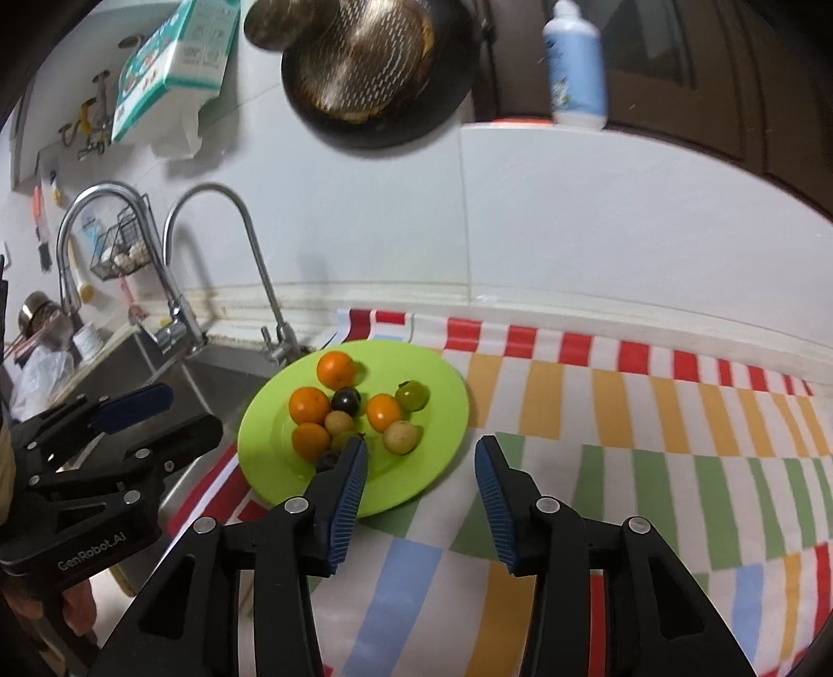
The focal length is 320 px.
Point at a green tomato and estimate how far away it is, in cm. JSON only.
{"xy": [412, 396], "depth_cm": 28.3}
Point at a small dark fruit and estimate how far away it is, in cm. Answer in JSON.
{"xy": [345, 400], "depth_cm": 28.5}
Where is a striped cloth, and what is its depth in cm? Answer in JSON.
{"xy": [666, 447], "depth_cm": 22.0}
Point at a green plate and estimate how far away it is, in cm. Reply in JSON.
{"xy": [276, 471], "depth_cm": 24.1}
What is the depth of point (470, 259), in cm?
35.1
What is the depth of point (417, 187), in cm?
31.6
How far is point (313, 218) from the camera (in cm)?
37.8
